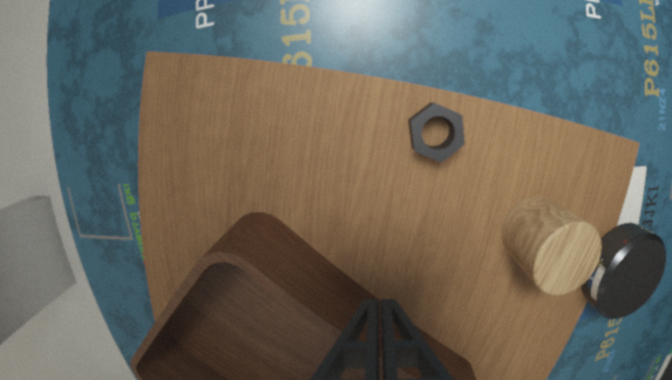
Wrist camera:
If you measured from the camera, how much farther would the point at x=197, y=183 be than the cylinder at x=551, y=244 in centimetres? 7.3 cm
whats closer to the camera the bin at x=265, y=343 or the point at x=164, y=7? the point at x=164, y=7
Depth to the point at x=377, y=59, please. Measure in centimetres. 20.0 cm
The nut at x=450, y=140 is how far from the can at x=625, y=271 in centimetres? 18.4 cm
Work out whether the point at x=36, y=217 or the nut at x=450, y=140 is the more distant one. the point at x=36, y=217
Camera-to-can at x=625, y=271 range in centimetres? 18.6 cm
